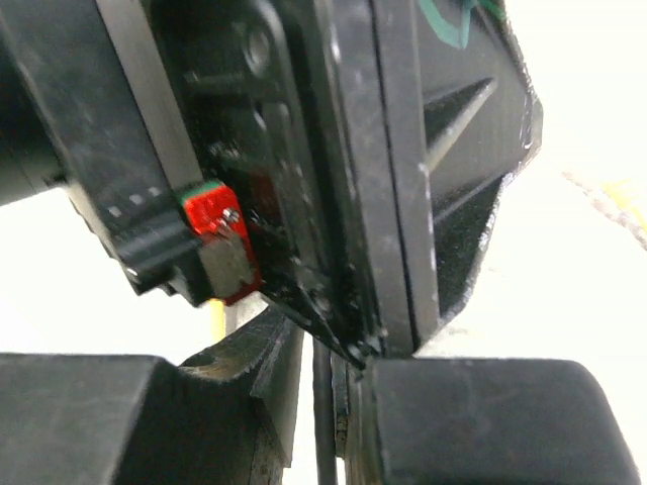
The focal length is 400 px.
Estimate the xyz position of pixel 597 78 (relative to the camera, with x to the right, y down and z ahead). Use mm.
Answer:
(120, -73, 177)

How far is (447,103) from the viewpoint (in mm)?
78

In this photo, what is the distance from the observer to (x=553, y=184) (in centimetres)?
17.5

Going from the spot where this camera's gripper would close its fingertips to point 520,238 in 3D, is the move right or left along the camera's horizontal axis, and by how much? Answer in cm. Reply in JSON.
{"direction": "right", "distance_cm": 8.9}

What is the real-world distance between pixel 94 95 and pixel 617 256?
7.57 inches

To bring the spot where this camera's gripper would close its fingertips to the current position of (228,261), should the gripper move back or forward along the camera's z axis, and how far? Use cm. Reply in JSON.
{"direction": "back", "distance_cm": 8.4}

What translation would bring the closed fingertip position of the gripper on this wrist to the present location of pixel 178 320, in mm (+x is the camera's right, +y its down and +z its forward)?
(-72, 22, 53)

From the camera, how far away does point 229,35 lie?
0.152 feet

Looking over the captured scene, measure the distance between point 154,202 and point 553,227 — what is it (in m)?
0.168

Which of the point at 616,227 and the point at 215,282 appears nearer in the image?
the point at 215,282

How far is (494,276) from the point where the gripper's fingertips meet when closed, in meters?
0.082

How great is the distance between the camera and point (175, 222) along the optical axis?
6.2cm

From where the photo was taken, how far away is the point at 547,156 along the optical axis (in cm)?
17.7

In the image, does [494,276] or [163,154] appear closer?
[163,154]

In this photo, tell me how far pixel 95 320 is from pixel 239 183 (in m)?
0.192

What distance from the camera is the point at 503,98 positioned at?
9.6cm

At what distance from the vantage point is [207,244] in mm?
62

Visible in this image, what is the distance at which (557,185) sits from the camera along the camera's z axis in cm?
17.5

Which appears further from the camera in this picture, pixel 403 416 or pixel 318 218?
pixel 318 218

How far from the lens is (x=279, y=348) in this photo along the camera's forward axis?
0.086 m

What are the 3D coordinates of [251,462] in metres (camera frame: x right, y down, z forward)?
(-0.014, 0.038, 0.068)

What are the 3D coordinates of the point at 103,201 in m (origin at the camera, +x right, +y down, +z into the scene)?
(-0.033, -0.006, 0.057)

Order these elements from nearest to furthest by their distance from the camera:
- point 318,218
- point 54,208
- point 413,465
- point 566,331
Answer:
point 413,465, point 318,218, point 566,331, point 54,208

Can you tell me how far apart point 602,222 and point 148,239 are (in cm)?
18.1

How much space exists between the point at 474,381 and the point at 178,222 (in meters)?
0.049

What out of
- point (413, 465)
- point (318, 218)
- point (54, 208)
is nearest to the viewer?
point (413, 465)
